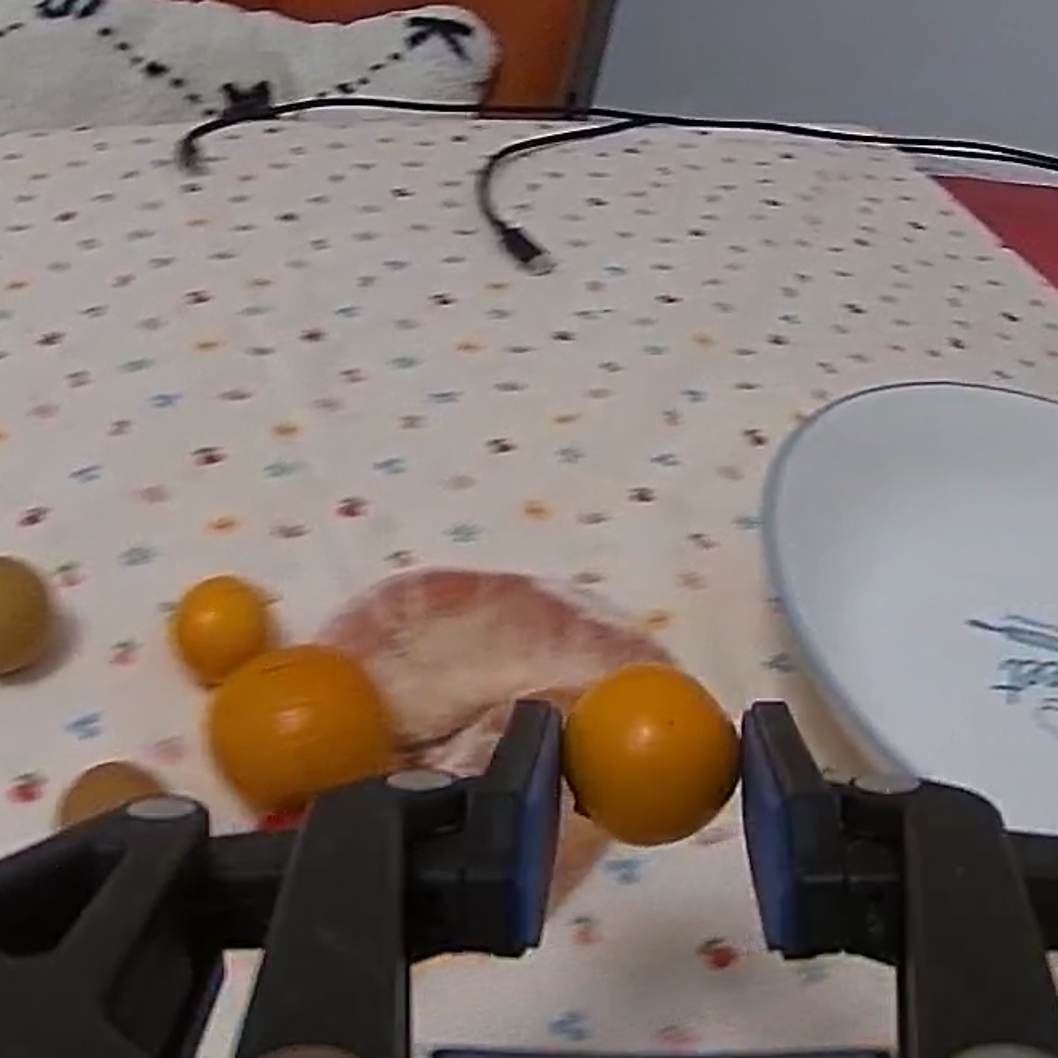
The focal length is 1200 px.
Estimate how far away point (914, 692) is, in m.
0.312
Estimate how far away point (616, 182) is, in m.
0.545
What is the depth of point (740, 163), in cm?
60.0
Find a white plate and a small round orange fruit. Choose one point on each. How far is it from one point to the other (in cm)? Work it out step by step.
White plate: pixel (993, 568), depth ≈ 36.1 cm
Small round orange fruit: pixel (648, 740), depth ≈ 14.3 cm
Offset in the image plane ≈ 10.5 cm
Depth offset = 36.1 - 14.3 = 21.8 cm
Distance = √(offset in the image plane² + depth offset²) = √(10.5² + 21.8²) = 24.2 cm
